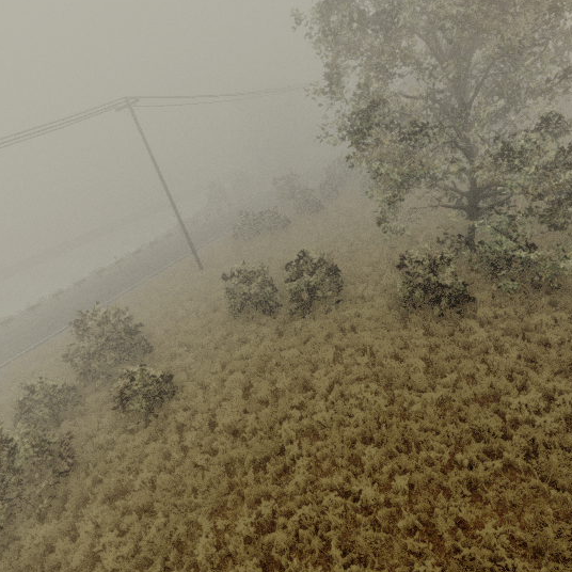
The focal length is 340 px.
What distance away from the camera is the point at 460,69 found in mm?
12491

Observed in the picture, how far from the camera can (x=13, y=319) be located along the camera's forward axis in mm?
28507

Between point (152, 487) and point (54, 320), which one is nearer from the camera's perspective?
point (152, 487)

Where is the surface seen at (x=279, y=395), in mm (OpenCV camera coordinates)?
(-219, 3918, 12313)

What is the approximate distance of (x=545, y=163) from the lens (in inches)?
460

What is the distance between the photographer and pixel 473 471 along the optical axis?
8.05 metres

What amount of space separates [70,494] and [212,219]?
3477cm

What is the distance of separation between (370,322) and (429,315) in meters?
2.29

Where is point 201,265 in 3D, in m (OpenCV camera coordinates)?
(-6.58, -1.65, 27.14)

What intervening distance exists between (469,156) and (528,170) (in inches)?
175

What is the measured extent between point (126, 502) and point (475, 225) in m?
15.4

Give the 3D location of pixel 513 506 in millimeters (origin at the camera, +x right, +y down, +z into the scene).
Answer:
(4938, 4760, 7167)

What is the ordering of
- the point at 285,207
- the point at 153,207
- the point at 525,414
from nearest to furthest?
the point at 525,414
the point at 285,207
the point at 153,207

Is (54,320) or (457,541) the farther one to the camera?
(54,320)

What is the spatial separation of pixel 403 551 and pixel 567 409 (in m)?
5.32

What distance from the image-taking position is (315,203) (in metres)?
30.1

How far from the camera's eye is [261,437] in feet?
35.7

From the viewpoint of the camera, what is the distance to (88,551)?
919cm

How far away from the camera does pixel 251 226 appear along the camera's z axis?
29439 millimetres

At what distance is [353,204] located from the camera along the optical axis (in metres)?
29.1

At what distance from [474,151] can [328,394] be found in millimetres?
11580

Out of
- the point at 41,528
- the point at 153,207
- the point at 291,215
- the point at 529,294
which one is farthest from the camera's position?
the point at 153,207

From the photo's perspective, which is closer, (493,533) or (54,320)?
(493,533)
